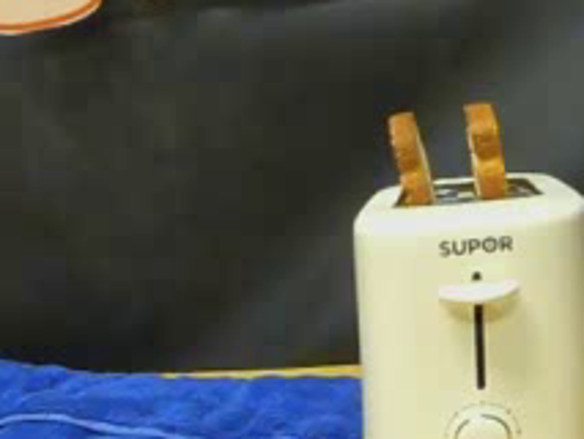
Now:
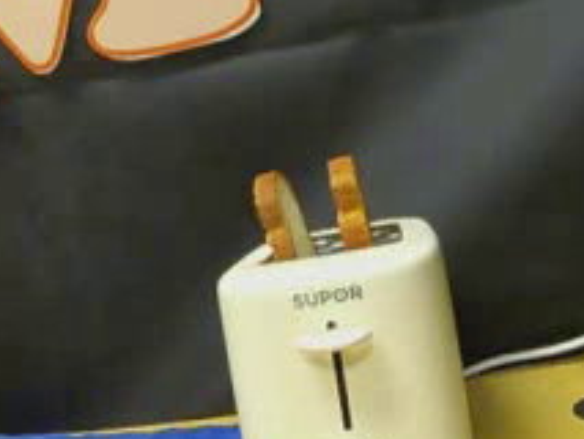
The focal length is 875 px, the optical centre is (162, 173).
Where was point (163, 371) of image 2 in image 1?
[262, 314]
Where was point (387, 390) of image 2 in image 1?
[526, 349]
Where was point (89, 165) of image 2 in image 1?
[199, 95]
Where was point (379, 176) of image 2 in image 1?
[513, 127]
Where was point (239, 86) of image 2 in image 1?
[364, 24]
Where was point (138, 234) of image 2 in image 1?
[247, 168]
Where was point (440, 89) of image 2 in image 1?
[570, 43]
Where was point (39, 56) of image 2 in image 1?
out of view
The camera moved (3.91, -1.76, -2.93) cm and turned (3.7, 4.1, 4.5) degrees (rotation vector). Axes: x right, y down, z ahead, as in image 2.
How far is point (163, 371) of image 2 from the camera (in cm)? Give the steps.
In image 1: (262, 314)
Lens distortion: too large to triangulate
Depth by eye ≈ 77.5 cm
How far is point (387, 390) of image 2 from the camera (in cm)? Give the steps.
In image 1: (526, 349)
Lens distortion: too large to triangulate
Depth by eye ≈ 41.7 cm
